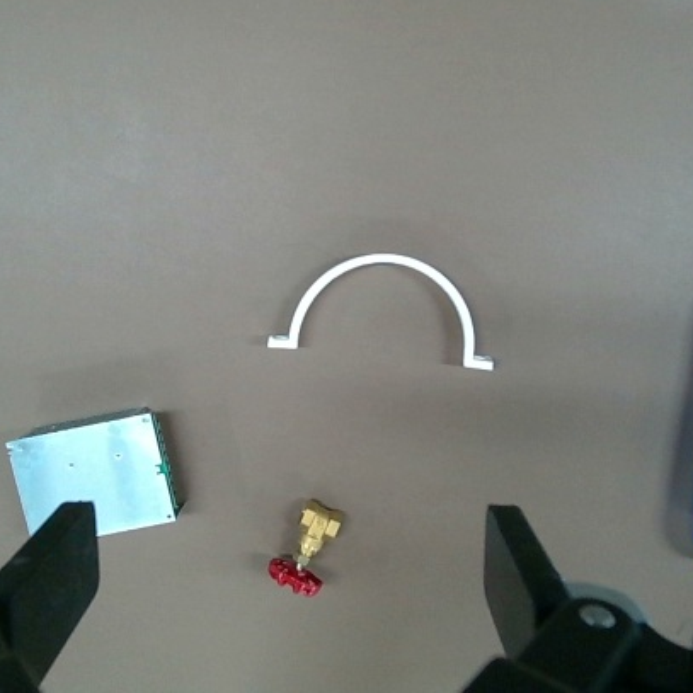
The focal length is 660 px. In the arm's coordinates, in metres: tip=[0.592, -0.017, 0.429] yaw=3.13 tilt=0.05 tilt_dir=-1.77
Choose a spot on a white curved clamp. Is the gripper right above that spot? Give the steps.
White curved clamp: pixel (280, 343)
Spot straight below the gripper: (317, 340)
Gap right in the picture ≈ -0.032 m
Gap up in the picture ≈ 0.002 m
Picture right, in the arm's axes = (cos(yaw), sin(yaw)) = (cos(3.13), sin(3.13)) = (-1.000, 0.012)
Picture up, in the arm's axes = (-sin(yaw), cos(yaw)) = (-0.012, -1.000)
Move = gap right × picture right + gap up × picture up = -0.032 × (-1.000, 0.012) + 0.002 × (-0.012, -1.000) = (0.032, -0.002) m
Target = tip + move = (0.592, -0.017) + (0.032, -0.002) = (0.624, -0.019) m
Distance to move = √(0.032² + (-0.002)²) = 0.032 m
Lined up (within 0.02 m)? 0.032 ≥ 0.02, so no
